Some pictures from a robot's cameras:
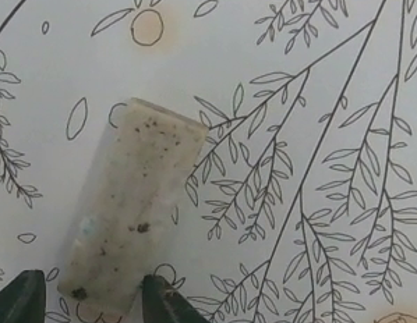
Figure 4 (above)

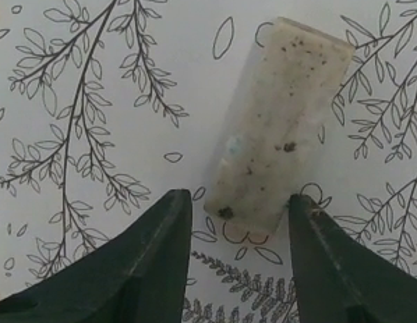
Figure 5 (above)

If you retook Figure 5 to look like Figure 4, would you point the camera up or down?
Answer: Up.
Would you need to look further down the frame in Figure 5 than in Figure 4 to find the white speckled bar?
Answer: No.
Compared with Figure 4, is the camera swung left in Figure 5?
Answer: Yes.
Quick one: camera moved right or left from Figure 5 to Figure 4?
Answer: Right.
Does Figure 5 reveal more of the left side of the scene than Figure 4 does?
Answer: Yes.
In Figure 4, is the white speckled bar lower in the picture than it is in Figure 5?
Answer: Yes.
